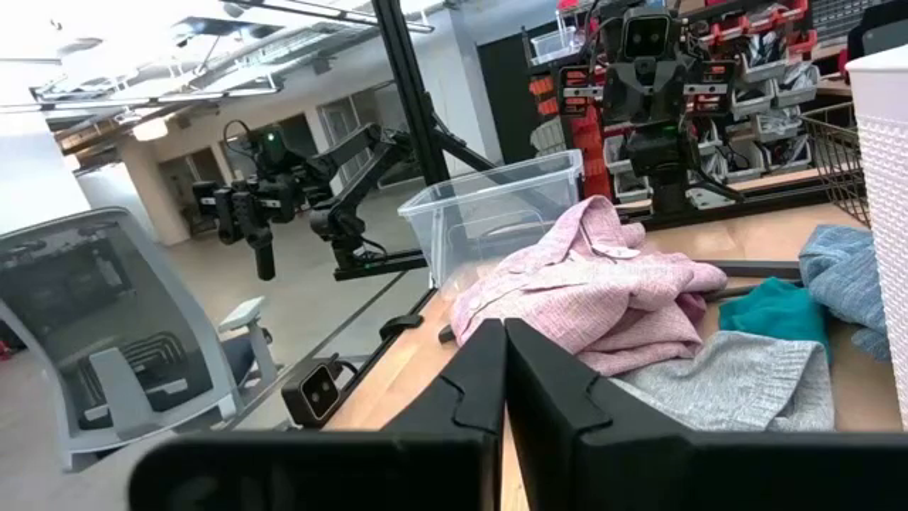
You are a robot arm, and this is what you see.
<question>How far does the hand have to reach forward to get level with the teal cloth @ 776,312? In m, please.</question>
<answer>approx. 0.244 metres</answer>
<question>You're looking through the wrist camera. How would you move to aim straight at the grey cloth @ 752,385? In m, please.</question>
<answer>right: 0.195 metres and down: 0.137 metres</answer>
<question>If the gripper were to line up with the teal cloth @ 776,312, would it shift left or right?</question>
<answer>right</answer>
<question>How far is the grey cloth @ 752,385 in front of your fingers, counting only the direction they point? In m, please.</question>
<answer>approx. 0.167 metres</answer>
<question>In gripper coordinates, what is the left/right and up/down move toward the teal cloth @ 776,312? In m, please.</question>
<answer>right: 0.259 metres and down: 0.121 metres</answer>
